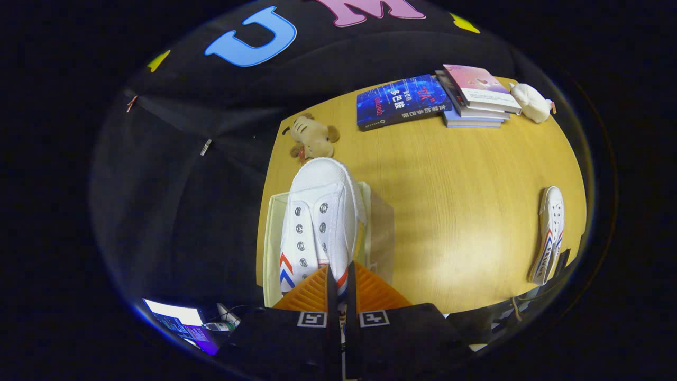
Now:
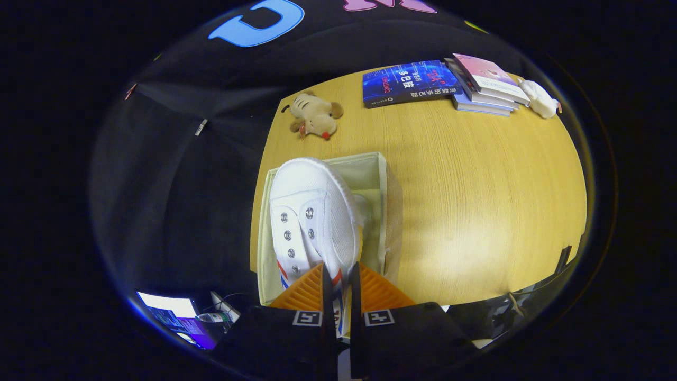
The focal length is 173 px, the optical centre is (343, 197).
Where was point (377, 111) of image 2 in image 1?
[371, 133]
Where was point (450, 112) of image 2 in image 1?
[440, 130]
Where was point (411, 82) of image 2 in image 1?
[402, 102]
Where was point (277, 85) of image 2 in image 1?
[276, 106]
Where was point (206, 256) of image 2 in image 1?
[213, 271]
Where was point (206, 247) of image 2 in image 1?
[213, 262]
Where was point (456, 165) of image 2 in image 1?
[445, 184]
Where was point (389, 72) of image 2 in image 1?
[381, 92]
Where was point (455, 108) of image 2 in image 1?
[445, 125]
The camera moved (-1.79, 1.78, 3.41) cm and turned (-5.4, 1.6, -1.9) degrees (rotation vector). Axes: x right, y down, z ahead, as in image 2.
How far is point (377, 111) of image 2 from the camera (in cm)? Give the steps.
Match in image 1: (371, 133)
Lens distortion: too large to triangulate
Depth by eye ≈ 41.2 cm
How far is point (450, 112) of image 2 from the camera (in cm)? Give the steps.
Match in image 1: (440, 130)
Lens distortion: too large to triangulate
Depth by eye ≈ 32.1 cm
